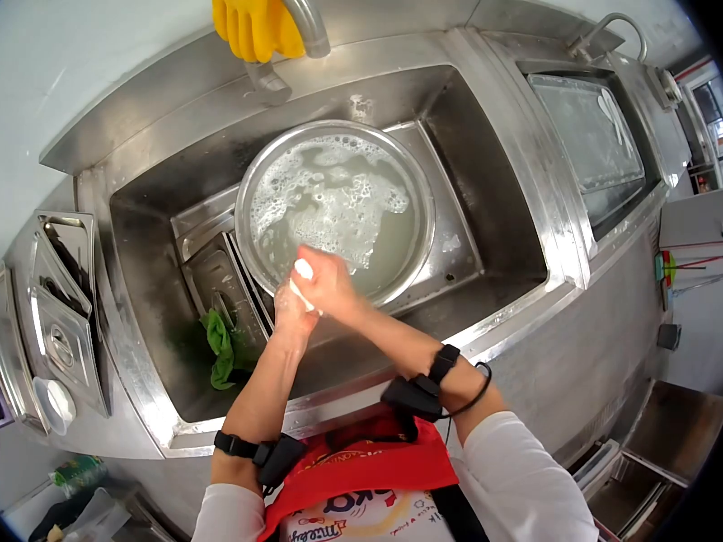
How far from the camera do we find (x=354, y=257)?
60.6cm

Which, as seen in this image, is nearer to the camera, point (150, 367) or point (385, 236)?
point (150, 367)

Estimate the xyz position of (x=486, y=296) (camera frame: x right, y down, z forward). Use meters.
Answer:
(0.359, 0.076, 0.738)

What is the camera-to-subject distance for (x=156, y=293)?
0.52 m

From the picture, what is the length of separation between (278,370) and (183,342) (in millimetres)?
387

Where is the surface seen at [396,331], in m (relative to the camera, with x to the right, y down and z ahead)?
(0.045, 0.078, 0.350)

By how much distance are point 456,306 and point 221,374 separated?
2.140 ft

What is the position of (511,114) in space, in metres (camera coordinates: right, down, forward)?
(0.339, -0.331, 0.471)

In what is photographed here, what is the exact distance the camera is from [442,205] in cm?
75.6

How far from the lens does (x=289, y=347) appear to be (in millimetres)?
353

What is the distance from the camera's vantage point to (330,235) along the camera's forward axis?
1.946 feet

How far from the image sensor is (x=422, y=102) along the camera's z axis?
0.65m

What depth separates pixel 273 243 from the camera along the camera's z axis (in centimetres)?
57.5

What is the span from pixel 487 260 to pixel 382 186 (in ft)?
1.24

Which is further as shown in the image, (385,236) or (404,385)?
(385,236)

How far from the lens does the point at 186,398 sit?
0.47m

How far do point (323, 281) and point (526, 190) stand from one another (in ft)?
1.46

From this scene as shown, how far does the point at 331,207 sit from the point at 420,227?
0.669ft

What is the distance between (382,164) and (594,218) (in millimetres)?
682

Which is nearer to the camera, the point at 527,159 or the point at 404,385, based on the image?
the point at 404,385

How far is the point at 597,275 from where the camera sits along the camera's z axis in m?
0.50
